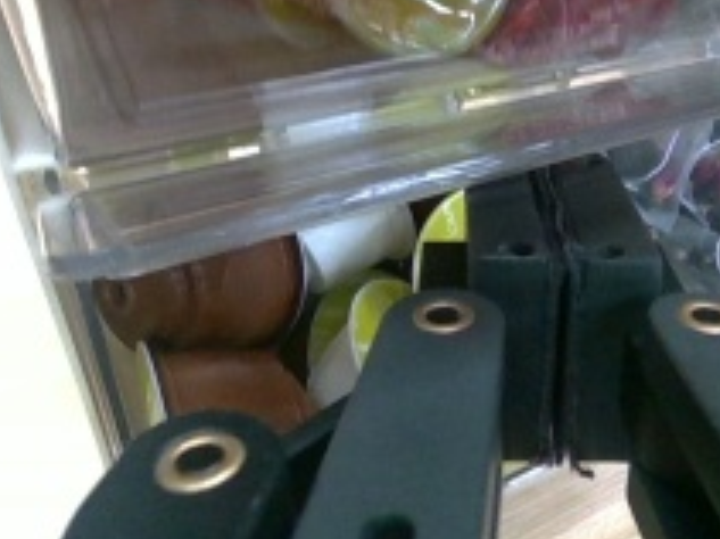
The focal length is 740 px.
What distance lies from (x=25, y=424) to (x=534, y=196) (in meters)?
0.199

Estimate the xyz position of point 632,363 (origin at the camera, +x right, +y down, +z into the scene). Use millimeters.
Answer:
(30, 10, 78)

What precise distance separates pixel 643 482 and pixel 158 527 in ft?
0.157

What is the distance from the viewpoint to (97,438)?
9.64 inches

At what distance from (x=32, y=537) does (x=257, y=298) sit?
10.3 centimetres

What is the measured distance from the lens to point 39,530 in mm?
229

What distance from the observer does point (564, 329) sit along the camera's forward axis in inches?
3.26

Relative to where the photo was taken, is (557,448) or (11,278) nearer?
(557,448)

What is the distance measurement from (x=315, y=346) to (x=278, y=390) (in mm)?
28

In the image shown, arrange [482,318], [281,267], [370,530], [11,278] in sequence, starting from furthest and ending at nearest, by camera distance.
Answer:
[11,278]
[281,267]
[482,318]
[370,530]

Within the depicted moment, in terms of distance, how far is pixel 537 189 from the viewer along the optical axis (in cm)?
10.1

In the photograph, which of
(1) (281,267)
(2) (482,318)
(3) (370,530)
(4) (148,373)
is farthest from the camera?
(1) (281,267)

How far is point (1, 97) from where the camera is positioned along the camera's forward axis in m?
0.133

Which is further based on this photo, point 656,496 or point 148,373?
point 148,373

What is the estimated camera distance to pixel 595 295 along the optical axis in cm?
8.0

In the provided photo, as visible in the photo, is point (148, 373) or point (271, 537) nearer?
point (271, 537)

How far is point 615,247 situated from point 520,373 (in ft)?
0.061

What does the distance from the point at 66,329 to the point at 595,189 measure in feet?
0.382

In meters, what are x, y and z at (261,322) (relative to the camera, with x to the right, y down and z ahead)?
(-0.023, 0.012, 0.186)

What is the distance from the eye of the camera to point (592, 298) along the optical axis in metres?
0.080

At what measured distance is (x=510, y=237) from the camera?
3.38 inches

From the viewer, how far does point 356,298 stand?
18.9 centimetres

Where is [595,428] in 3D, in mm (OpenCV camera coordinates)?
(27, 18, 83)
